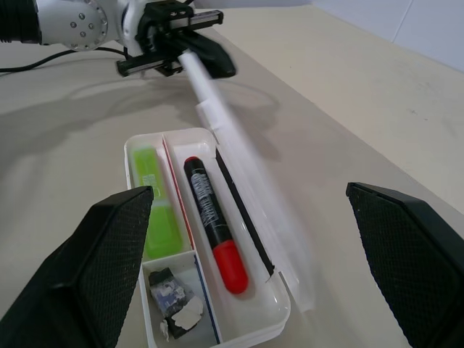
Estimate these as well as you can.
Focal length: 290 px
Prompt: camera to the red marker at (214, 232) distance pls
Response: Roughly 22 centimeters.

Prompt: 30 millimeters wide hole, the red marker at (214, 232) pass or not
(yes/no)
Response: yes

